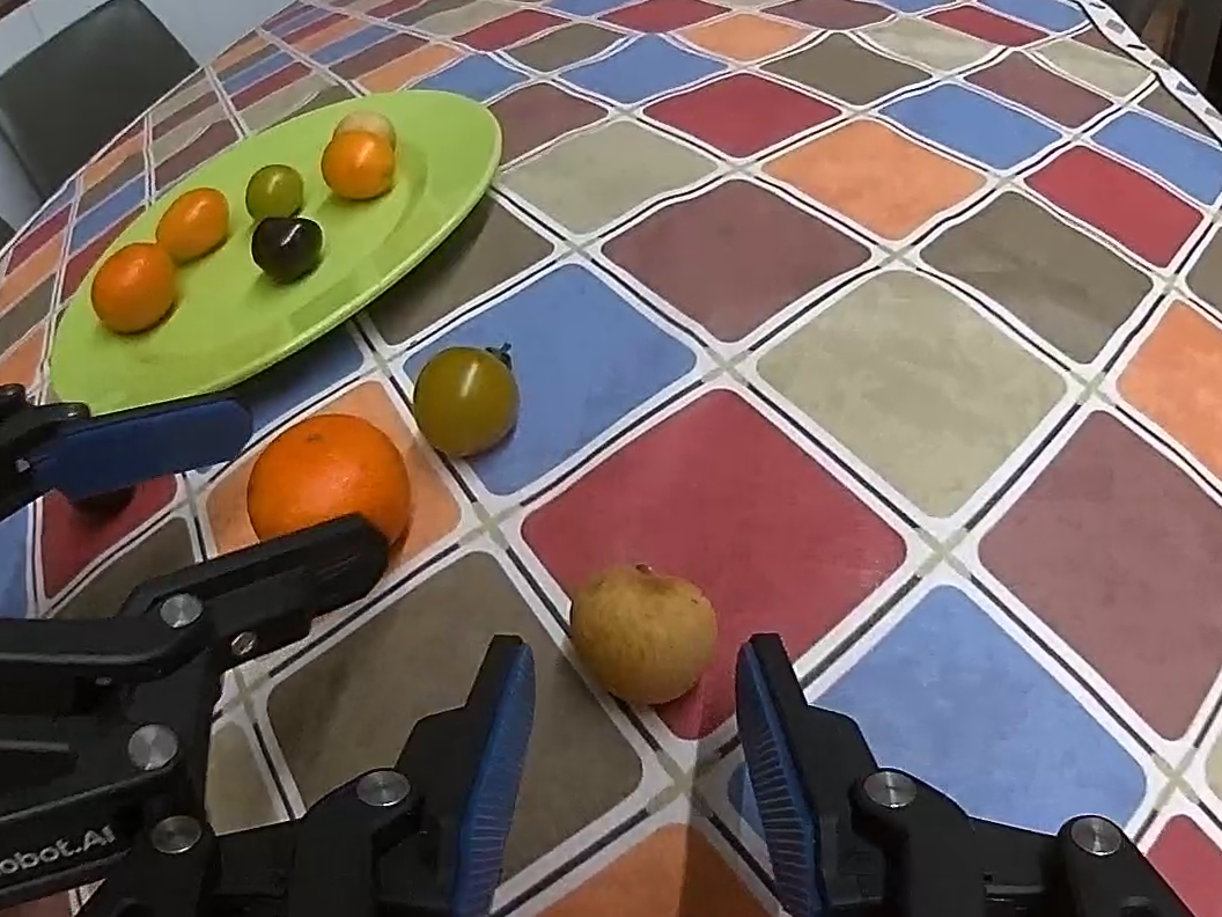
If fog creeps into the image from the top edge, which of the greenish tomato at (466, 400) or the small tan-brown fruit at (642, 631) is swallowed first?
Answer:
the greenish tomato
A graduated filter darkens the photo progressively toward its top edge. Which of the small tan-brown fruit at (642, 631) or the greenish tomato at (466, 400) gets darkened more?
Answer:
the greenish tomato
